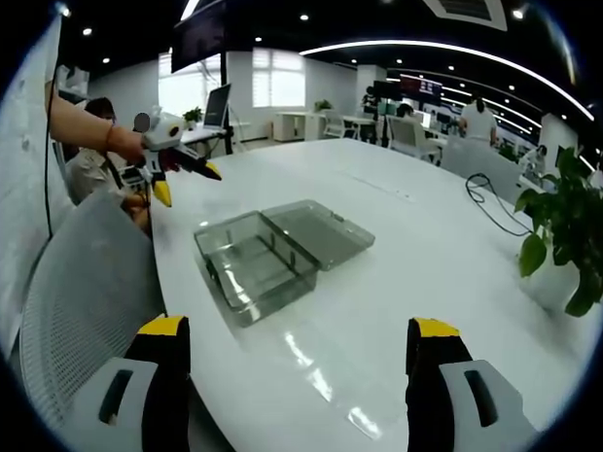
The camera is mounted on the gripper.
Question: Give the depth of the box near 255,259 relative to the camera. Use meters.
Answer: It's roughly 0.311 m from the lens.

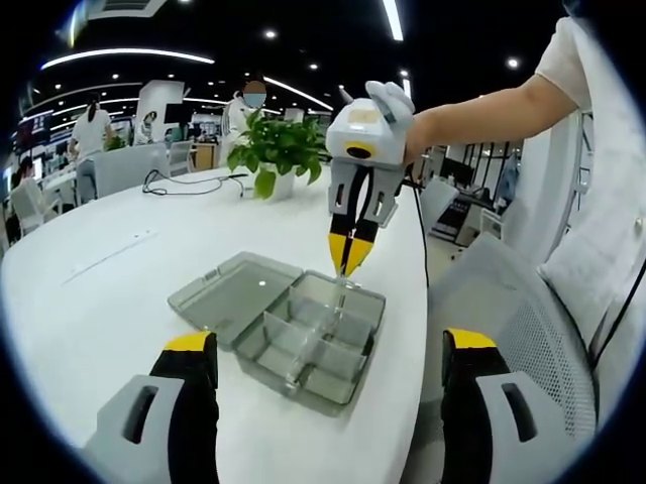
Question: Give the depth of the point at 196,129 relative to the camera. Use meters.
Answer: It's roughly 3.805 m from the lens.

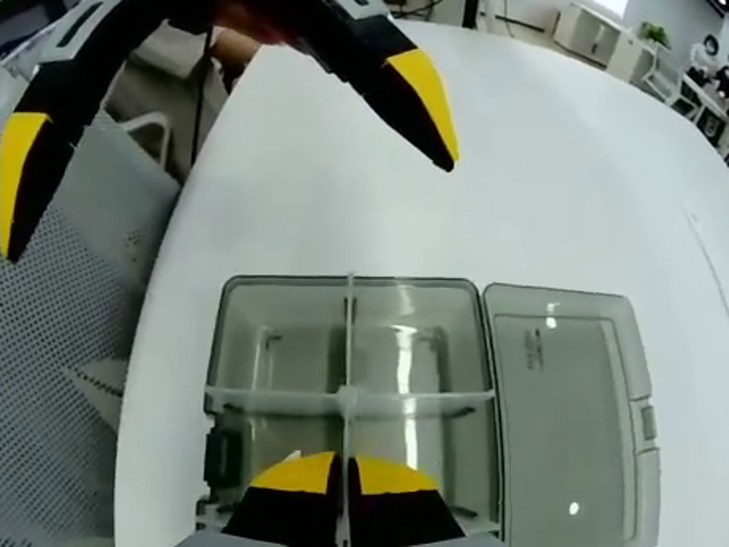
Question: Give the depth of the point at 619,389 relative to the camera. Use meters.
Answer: It's roughly 0.145 m from the lens.

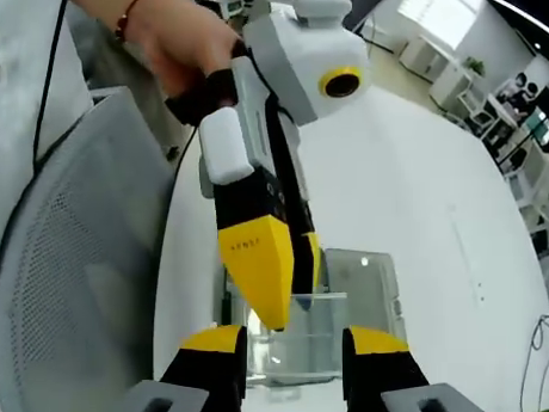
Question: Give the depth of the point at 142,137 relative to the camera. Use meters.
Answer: It's roughly 0.283 m from the lens.

